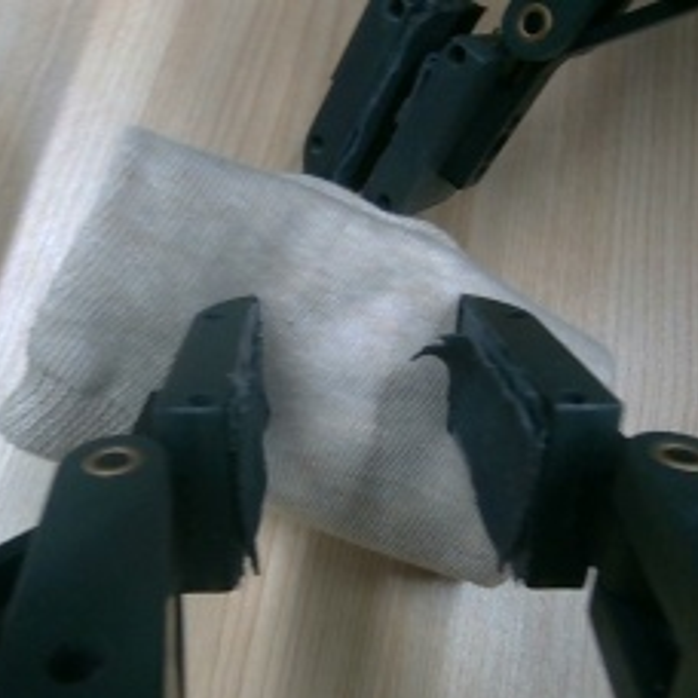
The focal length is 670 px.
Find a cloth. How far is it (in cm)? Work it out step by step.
Pixel: (206, 234)
Opposite edges: (270, 506), (360, 204)
Span in pixels = √((360 − 270)² + (506 − 204)²) = 315 px
Real span ≈ 4.7 cm
Distance from the camera = focal length × real span / span in pixels = 670 × 4.7 / 315 = 10.0 cm
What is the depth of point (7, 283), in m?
0.136
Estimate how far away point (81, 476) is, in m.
0.070
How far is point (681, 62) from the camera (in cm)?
16.0
